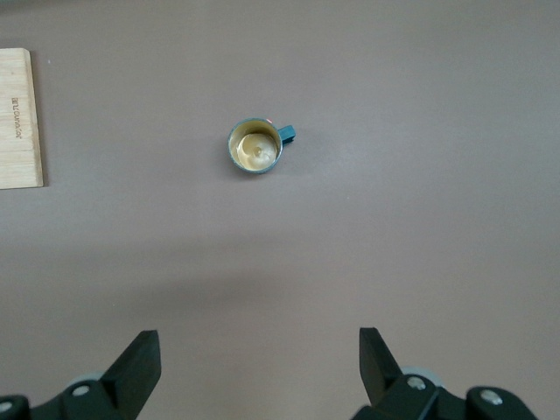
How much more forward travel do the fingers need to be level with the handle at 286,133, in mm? 408mm ahead.
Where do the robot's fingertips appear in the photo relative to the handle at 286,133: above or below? In the photo, the robot's fingertips are below the handle at 286,133.
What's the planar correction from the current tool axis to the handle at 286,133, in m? It's 0.022m right and 0.141m up in the gripper's frame.
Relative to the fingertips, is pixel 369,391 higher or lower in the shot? In the shot, pixel 369,391 appears lower than the fingertips.
